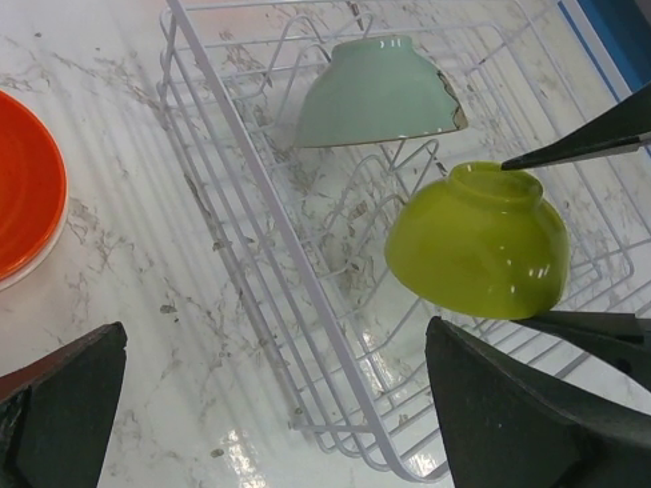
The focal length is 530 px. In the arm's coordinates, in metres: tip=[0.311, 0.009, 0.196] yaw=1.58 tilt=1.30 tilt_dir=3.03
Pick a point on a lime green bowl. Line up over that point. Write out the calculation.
Lime green bowl: at (478, 246)
Going straight down, the gripper lands at: (155, 412)
Error right in the picture ≈ 0.146 m
Error up in the picture ≈ 0.081 m
Picture right, in the arm's axes = (cos(yaw), sin(yaw)) = (cos(1.58), sin(1.58)) = (-0.009, 1.000)
Picture up, in the arm's axes = (-sin(yaw), cos(yaw)) = (-1.000, -0.009)
Move = error right * picture right + error up * picture up = 0.146 * (-0.009, 1.000) + 0.081 * (-1.000, -0.009) = (-0.082, 0.145) m
Target = tip + move = (0.311, 0.009) + (-0.082, 0.145) = (0.229, 0.154) m
Length of the move = sqrt((-0.082)^2 + 0.145^2) = 0.167 m
Lined up before the move (within 0.02 m)? 0.167 >= 0.02, so no
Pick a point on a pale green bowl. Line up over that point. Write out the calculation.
Pale green bowl: at (380, 92)
Going straight down, the gripper lands at: (155, 412)
Error right in the picture ≈ 0.101 m
Error up in the picture ≈ 0.183 m
Picture right, in the arm's axes = (cos(yaw), sin(yaw)) = (cos(1.58), sin(1.58)) = (-0.009, 1.000)
Picture up, in the arm's axes = (-sin(yaw), cos(yaw)) = (-1.000, -0.009)
Move = error right * picture right + error up * picture up = 0.101 * (-0.009, 1.000) + 0.183 * (-1.000, -0.009) = (-0.184, 0.099) m
Target = tip + move = (0.311, 0.009) + (-0.184, 0.099) = (0.127, 0.108) m
Length of the move = sqrt((-0.184)^2 + 0.099^2) = 0.209 m
Lined up before the move (within 0.02 m)? 0.209 >= 0.02, so no
